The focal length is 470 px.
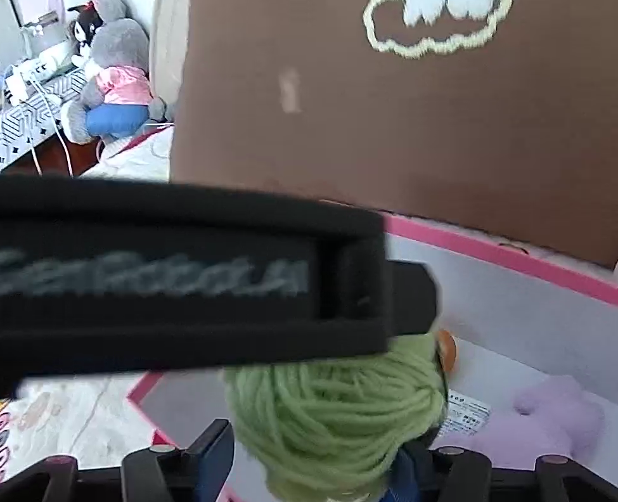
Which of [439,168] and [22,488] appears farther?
[439,168]

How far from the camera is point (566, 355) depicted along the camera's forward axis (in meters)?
0.26

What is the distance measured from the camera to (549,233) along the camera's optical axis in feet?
1.10

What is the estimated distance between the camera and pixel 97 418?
37.8 centimetres

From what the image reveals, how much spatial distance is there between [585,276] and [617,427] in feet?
0.33

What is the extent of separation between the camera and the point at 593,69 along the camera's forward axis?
262 mm

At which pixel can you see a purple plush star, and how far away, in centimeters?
(561, 411), 24.5 centimeters

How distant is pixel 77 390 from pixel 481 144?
0.42 m

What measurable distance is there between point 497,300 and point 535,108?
0.14 meters

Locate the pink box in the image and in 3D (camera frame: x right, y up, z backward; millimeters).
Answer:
[561,279], at (134, -11, -228)

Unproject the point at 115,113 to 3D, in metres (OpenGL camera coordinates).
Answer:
(-0.465, 0.349, -1.068)

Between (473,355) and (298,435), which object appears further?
(473,355)

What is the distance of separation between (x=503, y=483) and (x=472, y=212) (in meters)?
0.32

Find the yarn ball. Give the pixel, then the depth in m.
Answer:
(339, 411), 0.103 m

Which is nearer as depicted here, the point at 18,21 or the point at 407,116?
the point at 407,116

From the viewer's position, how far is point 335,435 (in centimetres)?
10.4

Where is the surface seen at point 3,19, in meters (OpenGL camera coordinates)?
(-1.707, 1.415, -2.087)

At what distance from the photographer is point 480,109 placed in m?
0.33

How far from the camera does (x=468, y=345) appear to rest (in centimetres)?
31.7

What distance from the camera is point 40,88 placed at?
1095 millimetres
